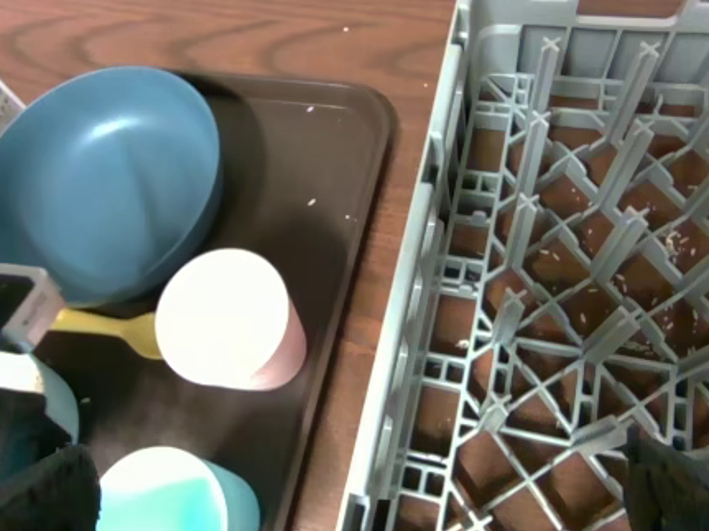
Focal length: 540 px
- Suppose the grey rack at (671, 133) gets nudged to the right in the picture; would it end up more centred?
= no
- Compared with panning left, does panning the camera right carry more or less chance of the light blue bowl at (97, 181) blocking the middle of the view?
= less
